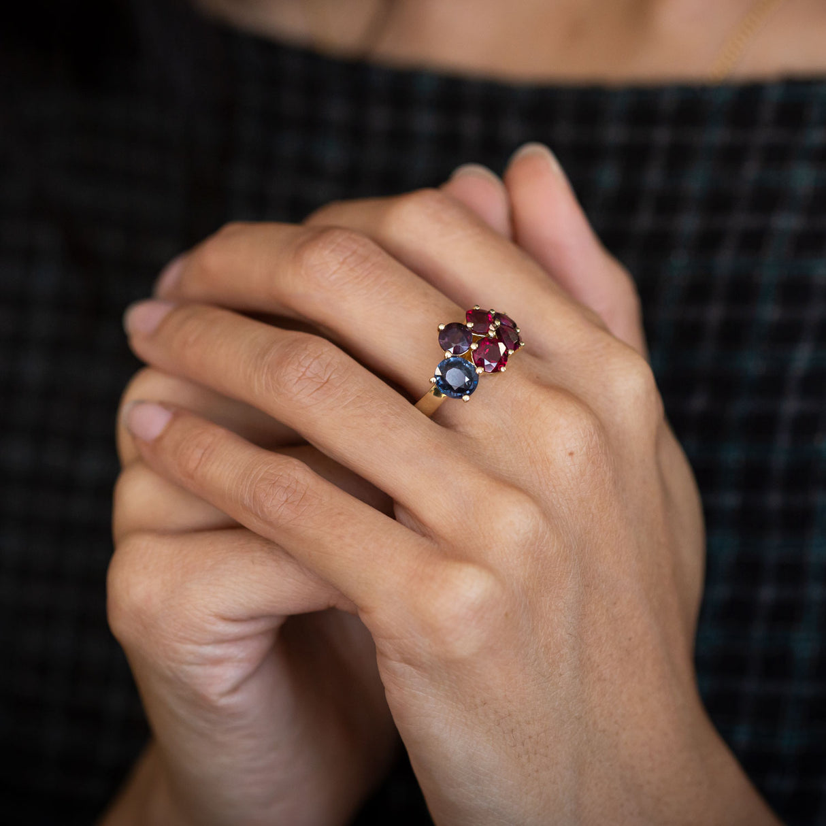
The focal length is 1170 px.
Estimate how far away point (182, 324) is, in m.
0.23
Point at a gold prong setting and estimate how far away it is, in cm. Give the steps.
Pixel: (473, 351)
Edge pixels: (433, 394), (506, 316)
Size in pixels = sqrt((506 - 433)^2 + (394 - 316)^2) = 107 px
True size: about 1.9 cm
Depth = focal length * true size / size in pixels = 1170 * 1.9 / 107 = 20.8 cm
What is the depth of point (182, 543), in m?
0.22
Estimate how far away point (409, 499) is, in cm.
20.1
